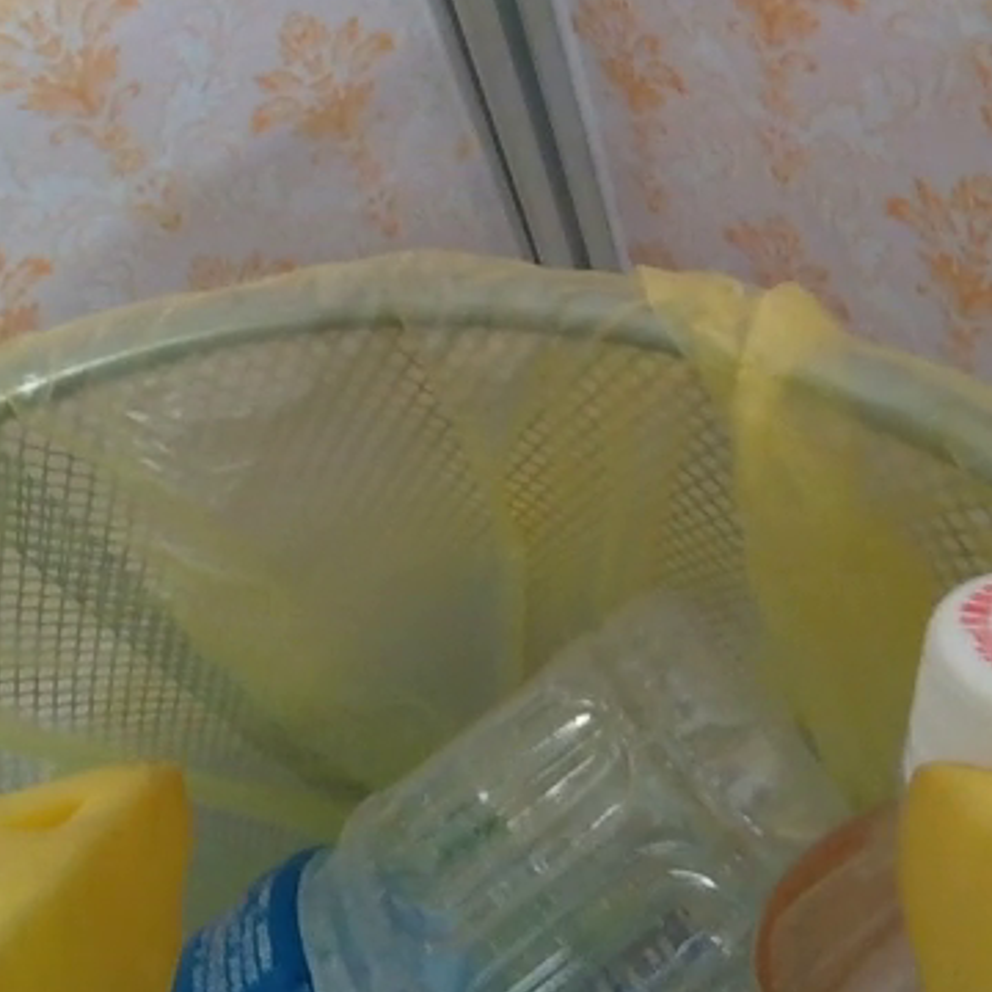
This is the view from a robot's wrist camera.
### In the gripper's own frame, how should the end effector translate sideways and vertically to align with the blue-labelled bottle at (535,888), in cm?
Shift 0.2 cm to the left and 5.3 cm down.

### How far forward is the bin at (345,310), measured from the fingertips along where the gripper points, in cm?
Roughly 7.2 cm ahead of the tips.

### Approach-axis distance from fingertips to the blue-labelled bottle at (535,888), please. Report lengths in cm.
I'd say 3.7 cm.

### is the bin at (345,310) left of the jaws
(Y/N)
Y

